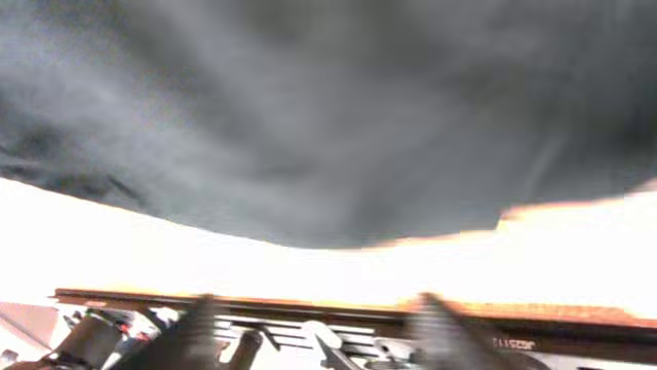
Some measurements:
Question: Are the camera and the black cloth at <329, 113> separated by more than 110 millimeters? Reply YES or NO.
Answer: YES

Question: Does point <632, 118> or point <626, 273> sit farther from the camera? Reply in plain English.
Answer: Between point <632, 118> and point <626, 273>, the more distant from the lens is point <626, 273>.

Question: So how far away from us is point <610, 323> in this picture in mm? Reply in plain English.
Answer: The z-distance from the camera to point <610, 323> is 230 millimeters.

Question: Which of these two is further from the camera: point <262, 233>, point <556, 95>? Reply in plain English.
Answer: For point <262, 233> versus point <556, 95>, the deeper object is point <262, 233>.

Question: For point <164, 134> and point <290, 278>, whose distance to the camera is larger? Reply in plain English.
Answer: Depth comparison of point <164, 134> and point <290, 278>: the farther is point <290, 278>.

